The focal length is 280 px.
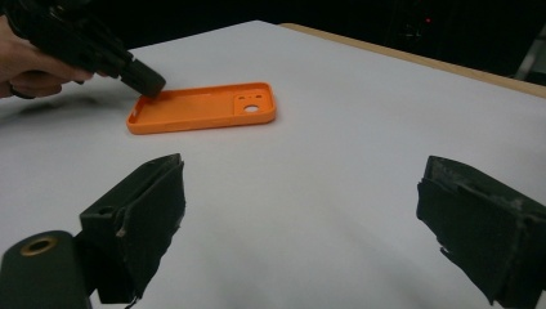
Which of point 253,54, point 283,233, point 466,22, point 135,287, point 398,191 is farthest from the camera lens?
point 466,22

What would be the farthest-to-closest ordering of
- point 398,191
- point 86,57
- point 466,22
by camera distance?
point 466,22 > point 86,57 > point 398,191

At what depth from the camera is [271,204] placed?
20.7cm

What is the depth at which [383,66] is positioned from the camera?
40.5cm

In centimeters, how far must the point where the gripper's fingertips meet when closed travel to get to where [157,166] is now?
5.3

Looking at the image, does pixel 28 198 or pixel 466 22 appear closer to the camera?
pixel 28 198

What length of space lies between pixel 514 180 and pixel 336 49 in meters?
0.32

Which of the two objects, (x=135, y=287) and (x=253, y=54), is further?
(x=253, y=54)

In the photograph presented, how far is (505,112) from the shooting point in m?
0.30

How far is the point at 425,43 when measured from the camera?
1.67m

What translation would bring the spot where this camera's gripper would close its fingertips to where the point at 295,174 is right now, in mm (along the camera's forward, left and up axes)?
(119, -10, -8)

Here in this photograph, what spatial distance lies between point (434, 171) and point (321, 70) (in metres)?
0.34

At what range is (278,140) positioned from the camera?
26.8 centimetres

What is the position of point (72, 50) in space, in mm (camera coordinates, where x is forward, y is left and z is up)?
(255, 183, 96)

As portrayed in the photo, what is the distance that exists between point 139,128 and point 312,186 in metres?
0.18

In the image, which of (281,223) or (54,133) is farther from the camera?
(54,133)

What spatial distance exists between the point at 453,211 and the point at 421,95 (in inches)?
11.73

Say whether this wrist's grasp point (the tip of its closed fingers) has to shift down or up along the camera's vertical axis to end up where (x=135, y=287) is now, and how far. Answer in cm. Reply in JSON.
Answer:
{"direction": "down", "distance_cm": 2.3}

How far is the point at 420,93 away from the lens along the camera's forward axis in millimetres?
336

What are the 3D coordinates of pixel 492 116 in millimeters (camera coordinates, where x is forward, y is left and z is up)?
(294, -234, 41)

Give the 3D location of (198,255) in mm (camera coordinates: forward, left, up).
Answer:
(176, 46, -64)

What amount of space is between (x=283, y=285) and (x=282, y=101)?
219 mm

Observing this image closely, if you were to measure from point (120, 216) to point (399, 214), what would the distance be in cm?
18.6

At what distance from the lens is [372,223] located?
0.19 meters

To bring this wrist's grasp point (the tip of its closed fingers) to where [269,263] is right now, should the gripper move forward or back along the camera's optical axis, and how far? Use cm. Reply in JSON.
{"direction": "forward", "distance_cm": 5.8}

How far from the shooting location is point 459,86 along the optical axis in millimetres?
348

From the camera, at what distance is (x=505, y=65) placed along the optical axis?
4.547ft
